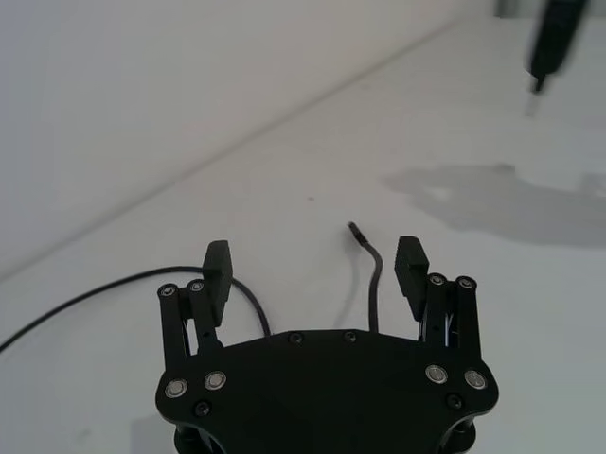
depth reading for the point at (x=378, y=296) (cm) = 33
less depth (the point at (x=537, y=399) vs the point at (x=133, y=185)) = point at (x=537, y=399)
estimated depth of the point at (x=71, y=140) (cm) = 39
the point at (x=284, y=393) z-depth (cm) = 11
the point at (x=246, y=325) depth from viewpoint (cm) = 34
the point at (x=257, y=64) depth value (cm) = 51
